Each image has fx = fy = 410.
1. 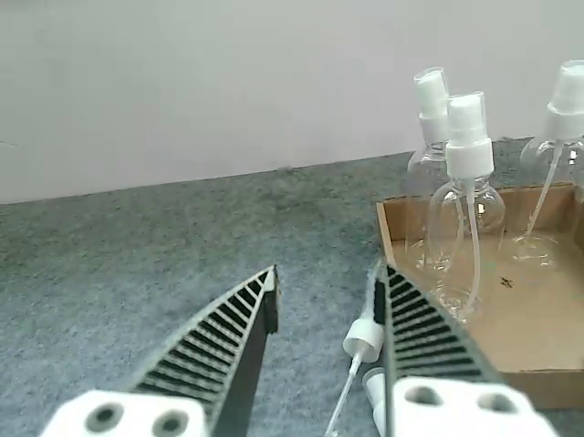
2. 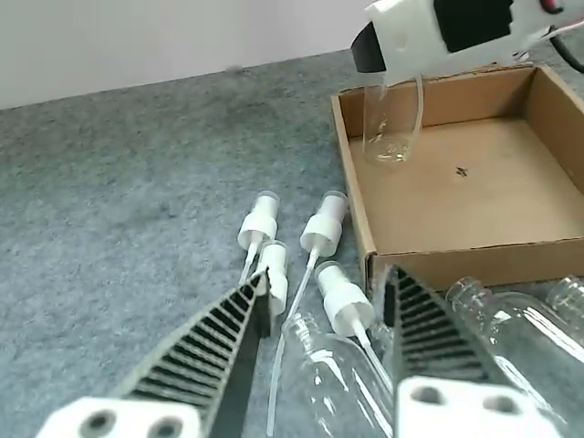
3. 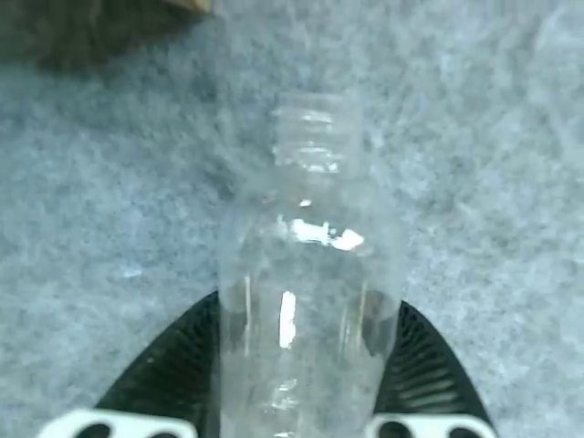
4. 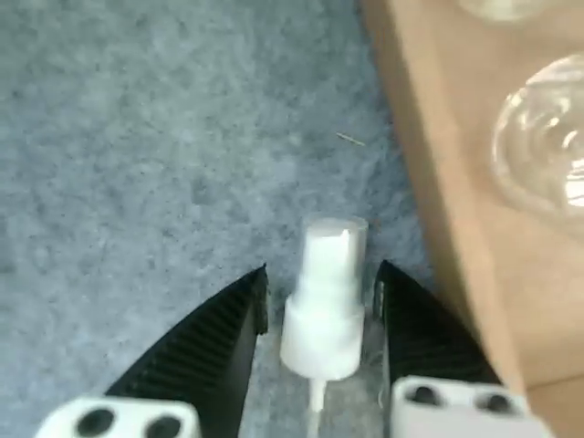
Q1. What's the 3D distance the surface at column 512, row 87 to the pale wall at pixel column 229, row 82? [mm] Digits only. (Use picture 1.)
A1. 284

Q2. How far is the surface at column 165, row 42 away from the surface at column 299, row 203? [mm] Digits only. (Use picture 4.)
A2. 55

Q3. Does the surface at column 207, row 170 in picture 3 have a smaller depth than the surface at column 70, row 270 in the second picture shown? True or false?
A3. True

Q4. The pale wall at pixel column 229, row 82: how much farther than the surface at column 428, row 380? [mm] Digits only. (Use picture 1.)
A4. 331

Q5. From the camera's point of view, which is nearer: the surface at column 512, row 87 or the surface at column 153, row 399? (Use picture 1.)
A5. surface at column 153, row 399

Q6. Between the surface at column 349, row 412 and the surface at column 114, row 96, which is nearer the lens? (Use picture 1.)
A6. surface at column 349, row 412

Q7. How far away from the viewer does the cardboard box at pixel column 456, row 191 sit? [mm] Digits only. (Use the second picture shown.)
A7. 276

